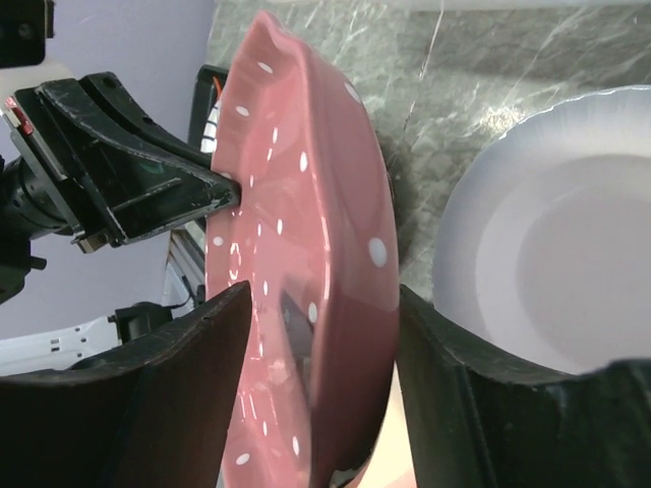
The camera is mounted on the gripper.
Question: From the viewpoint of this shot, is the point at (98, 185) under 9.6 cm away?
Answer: No

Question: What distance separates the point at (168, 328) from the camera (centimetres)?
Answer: Along the camera's viewing axis, the point at (168, 328) is 10 cm out.

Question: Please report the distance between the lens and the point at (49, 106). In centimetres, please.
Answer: Measured from the camera, the point at (49, 106) is 22 cm away.

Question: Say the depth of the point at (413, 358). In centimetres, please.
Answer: Along the camera's viewing axis, the point at (413, 358) is 11 cm out.

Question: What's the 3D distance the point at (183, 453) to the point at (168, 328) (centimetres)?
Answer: The point at (183, 453) and the point at (168, 328) are 3 cm apart.

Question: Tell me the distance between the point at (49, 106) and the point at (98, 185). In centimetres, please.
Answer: distance from the point at (49, 106) to the point at (98, 185) is roughly 5 cm

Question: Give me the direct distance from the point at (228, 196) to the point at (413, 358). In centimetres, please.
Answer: In the real scene, the point at (228, 196) and the point at (413, 358) are separated by 15 cm, point to point.

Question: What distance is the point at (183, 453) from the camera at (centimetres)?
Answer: The camera is separated from the point at (183, 453) by 9 cm.

